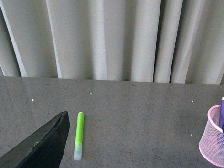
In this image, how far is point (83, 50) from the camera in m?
0.643

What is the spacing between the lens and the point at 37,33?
2.031ft

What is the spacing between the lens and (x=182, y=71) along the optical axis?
2.060 ft

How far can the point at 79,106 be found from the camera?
0.545m

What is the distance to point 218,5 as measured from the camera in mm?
525

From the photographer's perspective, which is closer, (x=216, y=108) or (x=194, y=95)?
(x=216, y=108)

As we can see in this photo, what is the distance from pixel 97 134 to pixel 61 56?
0.296 m

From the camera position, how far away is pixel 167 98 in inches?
22.79

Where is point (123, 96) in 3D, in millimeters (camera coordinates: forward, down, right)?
(588, 37, 34)

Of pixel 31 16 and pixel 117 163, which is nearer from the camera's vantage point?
pixel 117 163

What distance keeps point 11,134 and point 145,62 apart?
16.51 inches

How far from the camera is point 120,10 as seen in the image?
0.541 metres

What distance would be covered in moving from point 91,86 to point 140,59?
0.180 meters

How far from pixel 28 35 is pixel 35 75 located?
0.146m

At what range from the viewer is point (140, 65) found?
627 mm

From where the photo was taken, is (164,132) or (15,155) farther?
(164,132)

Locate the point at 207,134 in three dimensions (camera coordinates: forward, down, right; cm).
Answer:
(37.8, 10.5, 19.7)
